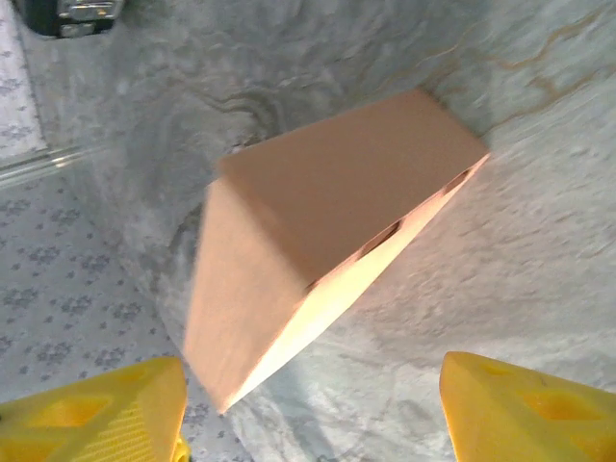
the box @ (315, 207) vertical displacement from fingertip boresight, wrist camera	0.036 m up
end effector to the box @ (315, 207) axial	0.022 m
